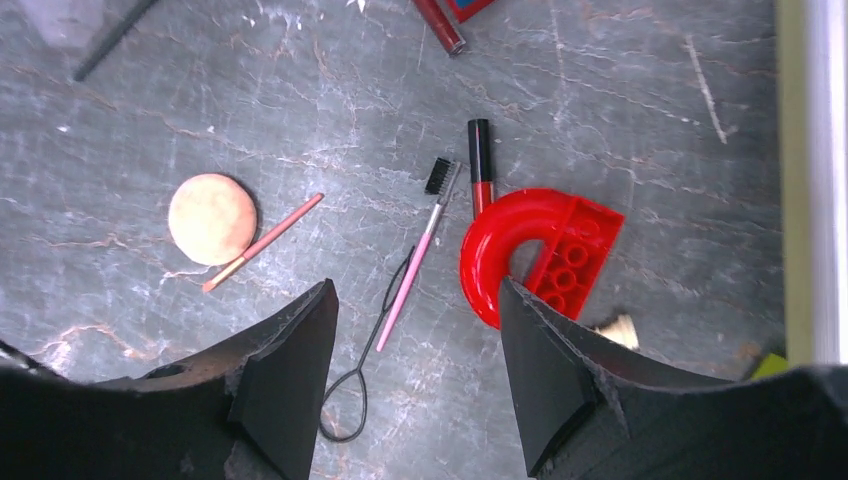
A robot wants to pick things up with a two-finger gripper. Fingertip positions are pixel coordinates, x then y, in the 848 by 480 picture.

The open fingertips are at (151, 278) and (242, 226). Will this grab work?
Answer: No

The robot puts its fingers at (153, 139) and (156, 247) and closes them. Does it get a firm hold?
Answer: No

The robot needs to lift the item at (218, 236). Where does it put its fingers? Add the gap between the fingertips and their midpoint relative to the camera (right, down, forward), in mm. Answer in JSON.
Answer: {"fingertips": [[183, 175], [255, 268]], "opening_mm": 79, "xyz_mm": [-136, -13, 289]}

